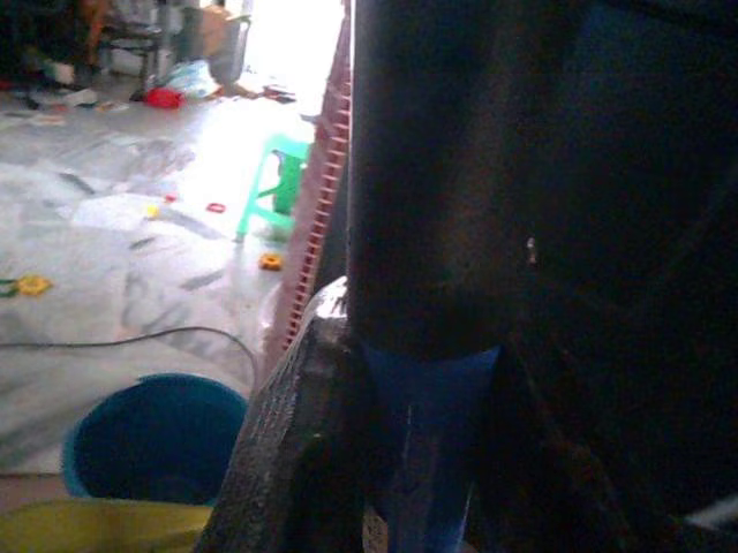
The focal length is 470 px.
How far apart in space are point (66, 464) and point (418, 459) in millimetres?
728

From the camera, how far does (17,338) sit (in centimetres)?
107.2

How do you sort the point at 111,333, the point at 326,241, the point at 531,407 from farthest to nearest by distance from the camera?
1. the point at 111,333
2. the point at 326,241
3. the point at 531,407

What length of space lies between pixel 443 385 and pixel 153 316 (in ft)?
4.334

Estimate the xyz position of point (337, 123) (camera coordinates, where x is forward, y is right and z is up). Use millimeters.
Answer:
(677, -44, 213)

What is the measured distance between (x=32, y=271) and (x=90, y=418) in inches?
31.29

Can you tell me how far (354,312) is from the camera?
70 mm

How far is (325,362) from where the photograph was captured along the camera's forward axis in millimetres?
63

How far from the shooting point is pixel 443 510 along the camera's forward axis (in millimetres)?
81

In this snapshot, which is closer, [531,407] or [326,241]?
[531,407]

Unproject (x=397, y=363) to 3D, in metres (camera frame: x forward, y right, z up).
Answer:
(0.067, 0.004, -0.013)

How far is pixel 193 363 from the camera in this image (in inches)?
44.99

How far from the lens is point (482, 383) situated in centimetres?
6.7

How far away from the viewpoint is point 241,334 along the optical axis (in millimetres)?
1271

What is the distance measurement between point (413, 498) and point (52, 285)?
144.5 cm

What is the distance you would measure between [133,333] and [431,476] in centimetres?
126.3

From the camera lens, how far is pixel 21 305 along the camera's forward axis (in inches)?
45.59

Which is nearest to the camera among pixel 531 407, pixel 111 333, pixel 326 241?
pixel 531 407

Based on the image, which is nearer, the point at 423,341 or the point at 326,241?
the point at 423,341

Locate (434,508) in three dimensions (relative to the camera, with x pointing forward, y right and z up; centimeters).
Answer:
(8.0, 1.1, -4.1)

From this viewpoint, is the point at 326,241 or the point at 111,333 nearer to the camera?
the point at 326,241

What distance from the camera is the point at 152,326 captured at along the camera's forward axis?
47.85 inches
